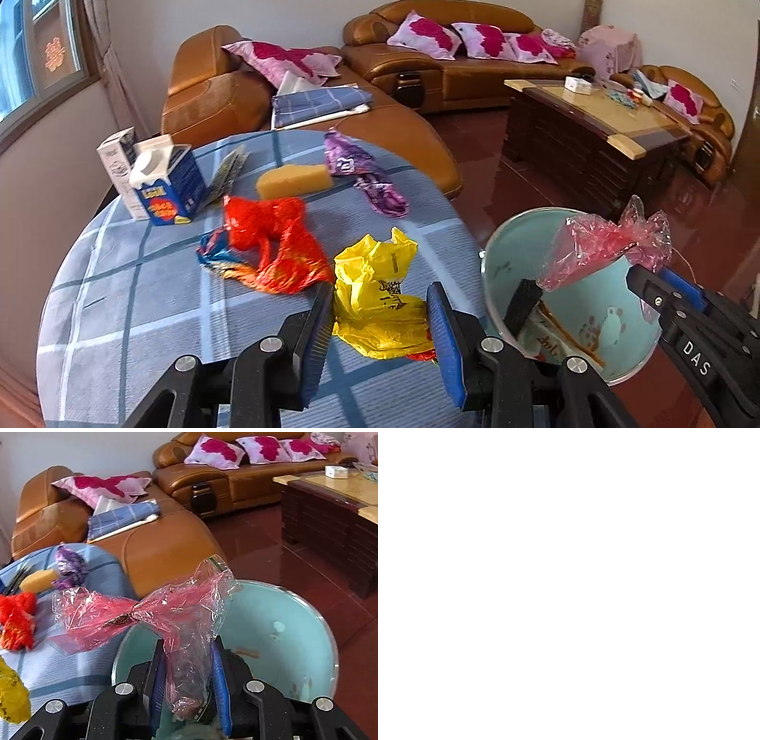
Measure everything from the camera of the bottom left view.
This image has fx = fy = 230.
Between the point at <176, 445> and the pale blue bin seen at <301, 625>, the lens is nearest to the pale blue bin seen at <301, 625>.
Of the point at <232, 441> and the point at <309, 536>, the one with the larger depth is the point at <232, 441>.
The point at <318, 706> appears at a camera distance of 0.2 feet.
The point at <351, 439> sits 7.5 feet from the camera.
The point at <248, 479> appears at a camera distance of 5.7 feet.
